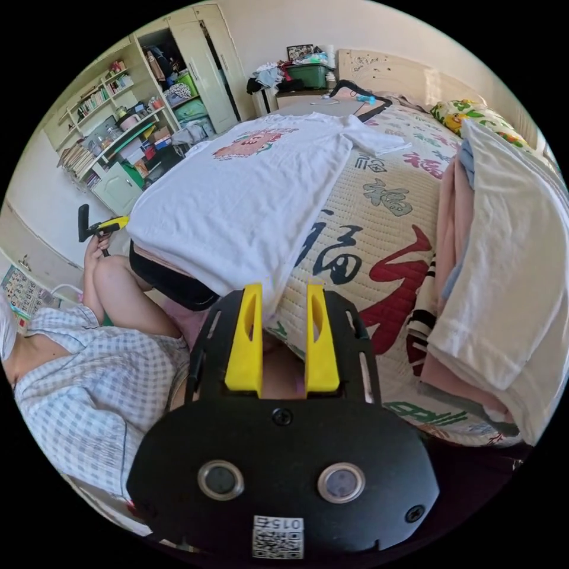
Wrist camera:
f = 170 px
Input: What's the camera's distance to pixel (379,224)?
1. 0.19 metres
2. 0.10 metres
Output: 1
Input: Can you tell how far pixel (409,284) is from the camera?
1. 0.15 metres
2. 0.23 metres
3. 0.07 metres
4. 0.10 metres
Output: 1
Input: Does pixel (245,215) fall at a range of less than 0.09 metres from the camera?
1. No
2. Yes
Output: 1
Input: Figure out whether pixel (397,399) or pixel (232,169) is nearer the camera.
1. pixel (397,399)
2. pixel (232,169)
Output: 1
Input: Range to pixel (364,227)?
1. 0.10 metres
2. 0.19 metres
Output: 2
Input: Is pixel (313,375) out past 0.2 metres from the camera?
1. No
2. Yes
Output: 1
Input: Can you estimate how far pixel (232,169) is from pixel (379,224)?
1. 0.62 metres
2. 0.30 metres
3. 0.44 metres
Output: 2
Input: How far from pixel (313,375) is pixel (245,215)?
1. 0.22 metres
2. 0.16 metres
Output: 1
